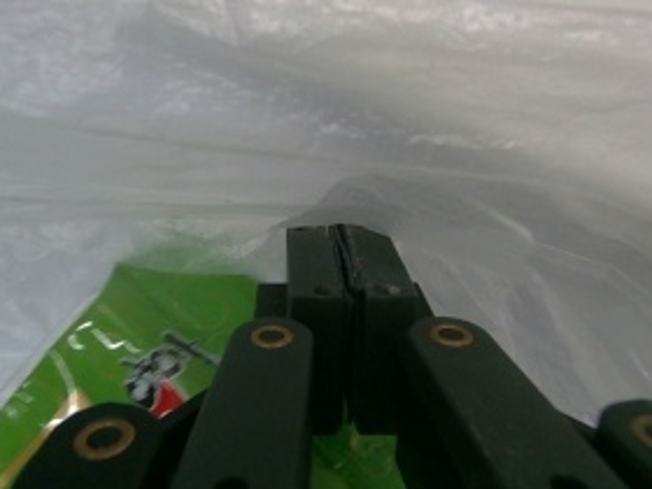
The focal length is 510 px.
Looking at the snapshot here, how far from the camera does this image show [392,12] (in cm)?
11.7

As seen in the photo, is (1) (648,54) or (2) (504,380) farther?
(1) (648,54)

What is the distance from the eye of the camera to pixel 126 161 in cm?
12.8

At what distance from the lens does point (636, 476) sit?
5.4 centimetres

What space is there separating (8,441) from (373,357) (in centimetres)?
7.2

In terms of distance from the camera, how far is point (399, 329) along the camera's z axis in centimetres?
7.9

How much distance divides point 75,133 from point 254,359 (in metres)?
0.10

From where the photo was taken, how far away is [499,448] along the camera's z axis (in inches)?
2.09

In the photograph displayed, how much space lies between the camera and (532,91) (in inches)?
4.79

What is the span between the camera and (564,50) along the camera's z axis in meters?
0.12

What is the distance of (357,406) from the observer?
81 millimetres

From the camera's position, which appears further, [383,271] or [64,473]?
[383,271]

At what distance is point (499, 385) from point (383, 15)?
0.09 metres

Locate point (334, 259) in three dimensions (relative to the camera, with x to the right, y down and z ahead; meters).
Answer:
(0.001, 0.003, 0.088)

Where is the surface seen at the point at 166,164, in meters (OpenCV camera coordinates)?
(-0.040, -0.020, 0.126)

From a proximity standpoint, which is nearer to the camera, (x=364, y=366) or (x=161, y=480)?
(x=161, y=480)
